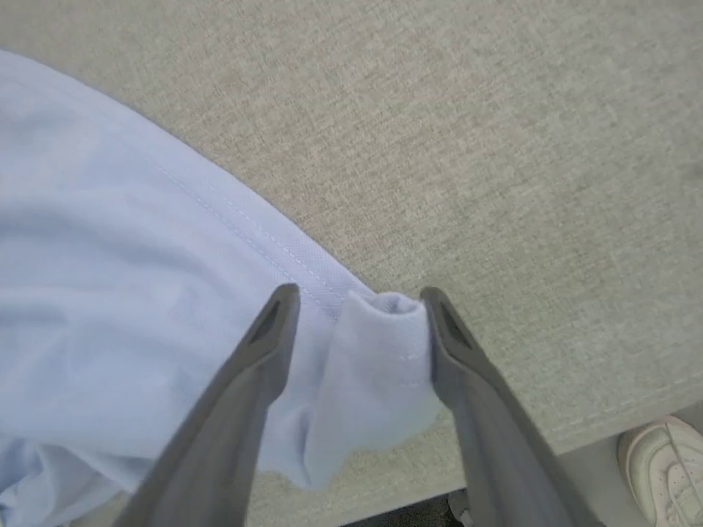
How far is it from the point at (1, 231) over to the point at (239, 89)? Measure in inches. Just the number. 5.5
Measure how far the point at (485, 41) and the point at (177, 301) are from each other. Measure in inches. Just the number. 6.0
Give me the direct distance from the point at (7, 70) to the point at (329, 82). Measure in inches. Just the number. 7.3
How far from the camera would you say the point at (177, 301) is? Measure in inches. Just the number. 5.9
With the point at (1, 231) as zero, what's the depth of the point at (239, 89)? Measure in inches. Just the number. -0.9
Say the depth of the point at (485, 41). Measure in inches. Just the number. 4.8
